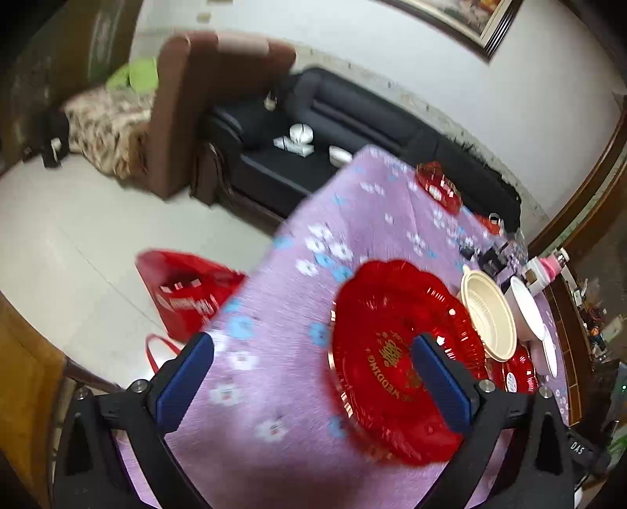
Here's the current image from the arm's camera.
Looking at this photo, is pixel (255, 227) farther from the camera than pixel (234, 65)? Reply YES or NO. YES
Along the viewing direction, how far away is pixel (128, 352) in inches? 27.0 inches
Calculate the distance from pixel (348, 66) to pixel (432, 75). Answer in inches. 22.7 inches
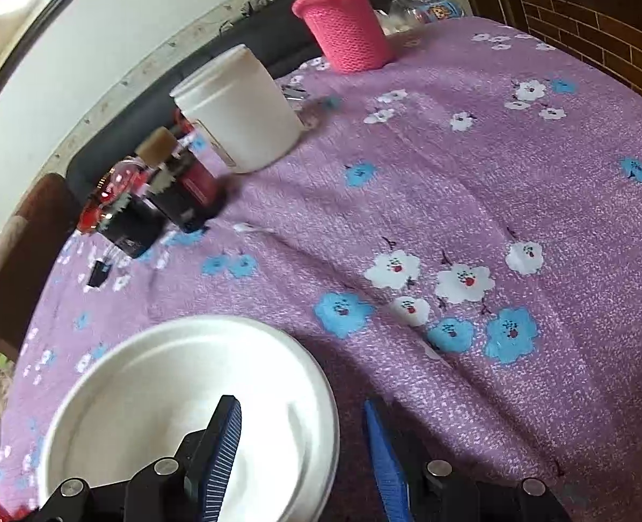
Looking at this photo, is pixel (106, 365) farther from the camera than pixel (244, 289)? Reply YES or NO. NO
Along the viewing direction, how far away is pixel (80, 228) in inches? 19.2 inches
Calculate the distance from pixel (106, 365) to pixel (244, 289). Answer in inches. 3.8 inches
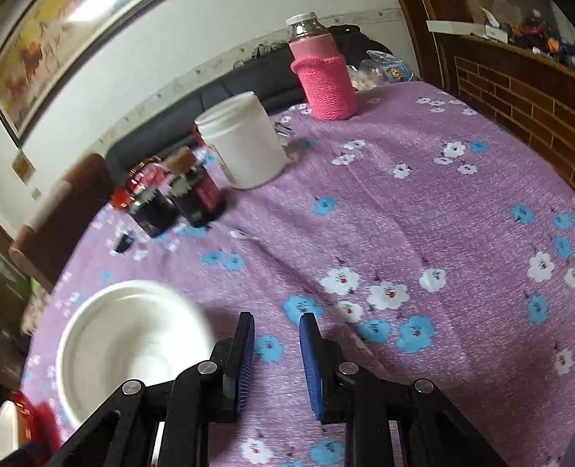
Looking at this photo, is pixel (314, 116) farther from the camera than pixel (257, 196)? Reply YES or NO. YES
Along the viewing direction, how far away is pixel (63, 265) in inches? 39.2 inches
Calculate the distance from pixel (257, 196) to pixel (314, 116). Answer in inches. 8.3 inches
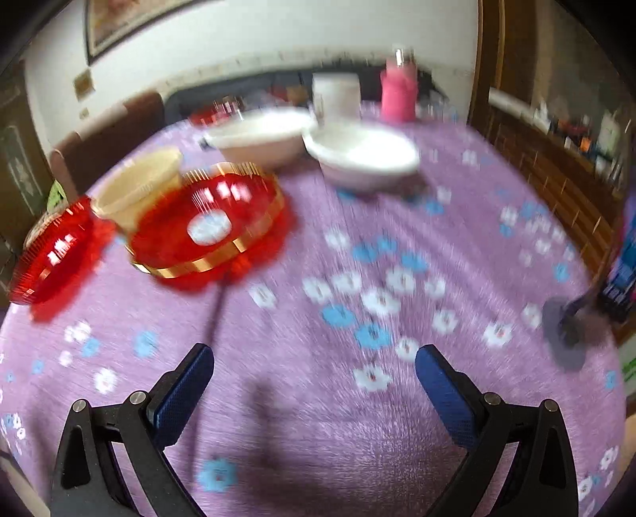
Looking at this photo, is pixel (330, 289) farther from the camera than pixel (425, 222)? Reply YES or NO. NO
Along the viewing direction, how far away is pixel (114, 189) in inches? 10.2 inches
Calculate the distance from pixel (405, 342) to pixel (356, 322). Answer in inches. 1.5 inches
